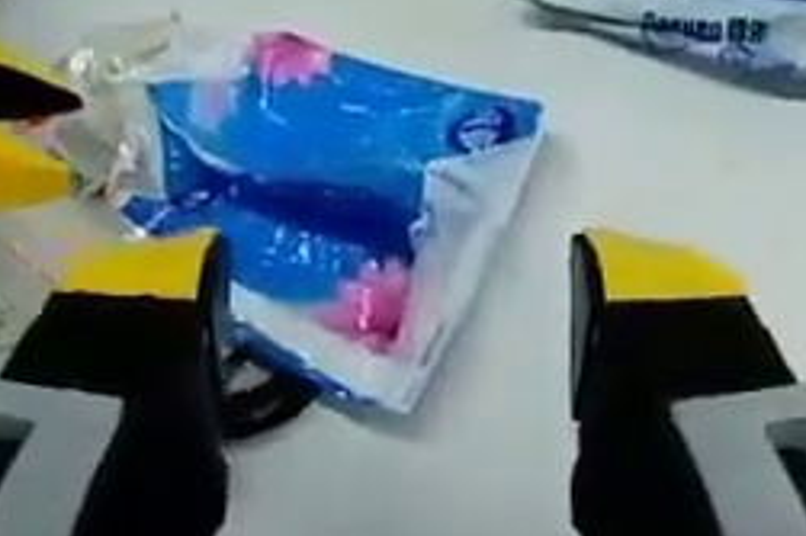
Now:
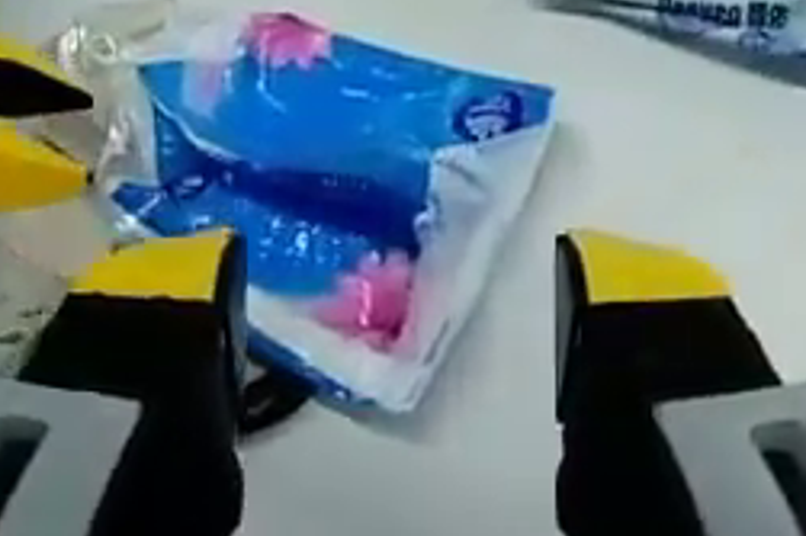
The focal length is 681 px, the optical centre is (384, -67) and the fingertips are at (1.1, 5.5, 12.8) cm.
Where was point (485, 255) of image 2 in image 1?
[477, 261]
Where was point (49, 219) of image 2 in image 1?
[54, 229]
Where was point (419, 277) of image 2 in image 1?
[414, 283]
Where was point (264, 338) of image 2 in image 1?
[268, 342]
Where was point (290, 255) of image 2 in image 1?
[293, 263]
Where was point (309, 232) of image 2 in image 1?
[311, 242]
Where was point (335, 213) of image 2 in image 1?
[336, 223]
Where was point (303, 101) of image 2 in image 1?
[303, 116]
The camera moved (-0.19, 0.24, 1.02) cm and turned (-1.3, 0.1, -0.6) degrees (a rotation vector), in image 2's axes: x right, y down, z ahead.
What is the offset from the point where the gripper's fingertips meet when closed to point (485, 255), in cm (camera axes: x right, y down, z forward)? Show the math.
Same point in image 1: (477, 261)
Lens distortion: large, but it mostly cancels out here
With the camera's turn undone = (477, 261) rotated by (1.3, -0.1, 0.6) degrees = (471, 243)
Disparity in x = 471 - 485 = -14 px
Pixels from centre = 471 - 384 = 87 px
Depth = (focal length · move right - pixels from centre · move ahead) / disparity = (681 · (-0.19) - 87 · 1.02) / (-14) = (-129.39 - 88.74) / (-14) = -218.13 / (-14) = 15.6 cm
Right of the camera ≈ 2.5 cm
Down from the camera ≈ 8.1 cm
Offset = (right, down, depth) - fingertips = (2.5, 8.1, 15.6) - (1.1, 5.5, 12.8) = (1.4, 2.6, 2.8) cm
Would closing now pinch that exact spot? no
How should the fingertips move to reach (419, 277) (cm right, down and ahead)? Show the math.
Same point in image 1: (414, 283)
Lens distortion: too large to triangulate
Depth by eye ≈ 15.4 cm
Right of the camera ≈ 0.9 cm
Down from the camera ≈ 8.6 cm
Offset = (right, down, depth) - fingertips = (0.9, 8.6, 15.4) - (1.1, 5.5, 12.8) = (-0.2, 3.1, 2.6) cm
Would closing now pinch that exact spot? no
